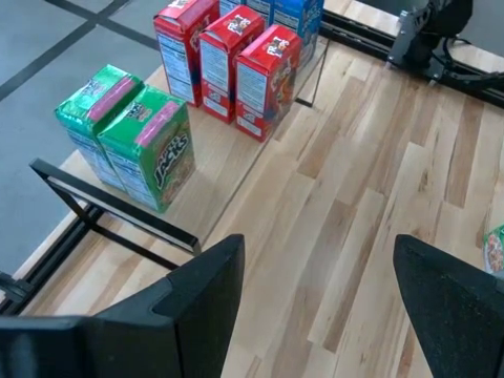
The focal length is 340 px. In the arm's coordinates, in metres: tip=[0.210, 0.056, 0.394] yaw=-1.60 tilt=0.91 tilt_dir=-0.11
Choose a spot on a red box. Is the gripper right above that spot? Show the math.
Red box: pixel (235, 29)
Spot straight below the gripper: (269, 365)
Gap right in the image ≈ -0.060 m
Gap up in the image ≈ 0.297 m
Image right, in the arm's axes = (cos(yaw), sin(yaw)) = (cos(-1.60), sin(-1.60)) = (-0.029, -1.000)
Image up, in the arm's axes = (-sin(yaw), cos(yaw)) = (1.000, -0.029)
Move = gap right * image right + gap up * image up = -0.060 * (-0.029, -1.000) + 0.297 * (1.000, -0.029) = (0.299, 0.051) m
New position = tip + move = (0.210, 0.056) + (0.299, 0.051) = (0.509, 0.107) m
Distance to move = sqrt(0.299^2 + 0.051^2) = 0.303 m
Lined up (within 0.02 m)? 0.303 >= 0.02, so no
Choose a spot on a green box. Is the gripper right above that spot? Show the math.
Green box: pixel (147, 141)
Spot straight below the gripper: (269, 365)
Gap right in the image ≈ -0.121 m
Gap up in the image ≈ 0.149 m
Image right, in the arm's axes = (cos(yaw), sin(yaw)) = (cos(-1.60), sin(-1.60)) = (-0.029, -1.000)
Image up, in the arm's axes = (-sin(yaw), cos(yaw)) = (1.000, -0.029)
Move = gap right * image right + gap up * image up = -0.121 * (-0.029, -1.000) + 0.149 * (1.000, -0.029) = (0.153, 0.117) m
New position = tip + move = (0.210, 0.056) + (0.153, 0.117) = (0.363, 0.173) m
Distance to move = sqrt(0.153^2 + 0.117^2) = 0.193 m
Lined up (within 0.02 m)? 0.193 >= 0.02, so no
